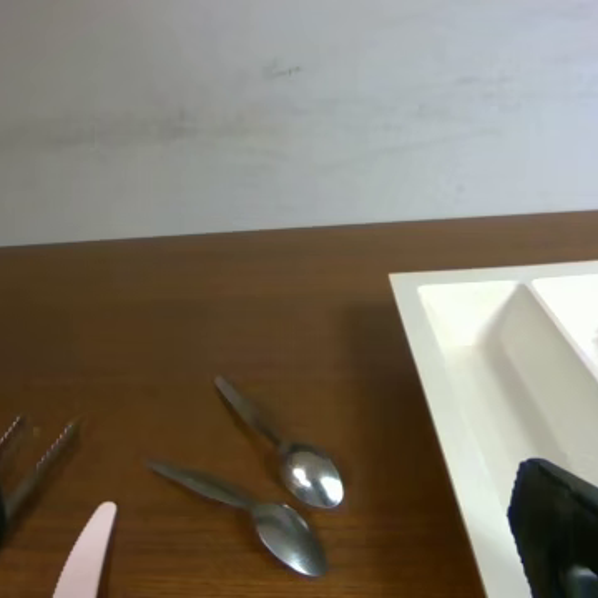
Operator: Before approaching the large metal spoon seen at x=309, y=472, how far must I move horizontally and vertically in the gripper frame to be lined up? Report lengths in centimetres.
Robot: 2.7 cm to the right / 14.3 cm down
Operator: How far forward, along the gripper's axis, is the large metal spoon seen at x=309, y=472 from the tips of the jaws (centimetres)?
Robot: ~15.4 cm
